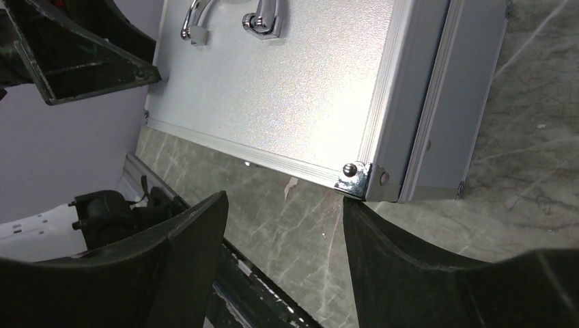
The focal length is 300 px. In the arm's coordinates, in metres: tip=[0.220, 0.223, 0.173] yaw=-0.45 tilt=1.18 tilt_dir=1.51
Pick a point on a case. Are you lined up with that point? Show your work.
Case: pixel (336, 96)
Where the gripper would land if lowered vertically: (411, 203)
Gap right in the image ≈ 0.033 m, ignoring height (the point only appears left of the landing spot because of the viewpoint)
Gap up in the image ≈ 0.046 m
Image right, in the arm's axes = (cos(yaw), sin(yaw)) = (cos(-0.45), sin(-0.45)) = (0.900, -0.435)
Image up, in the arm's axes = (-sin(yaw), cos(yaw)) = (0.435, 0.900)
Move = gap right × image right + gap up × image up = 0.033 × (0.900, -0.435) + 0.046 × (0.435, 0.900) = (0.050, 0.027) m
New position = tip + move = (0.220, 0.223) + (0.050, 0.027) = (0.270, 0.250) m
Distance to move = √(0.050² + 0.027²) = 0.057 m
Lined up (within 0.02 m)? 0.057 ≥ 0.02, so no
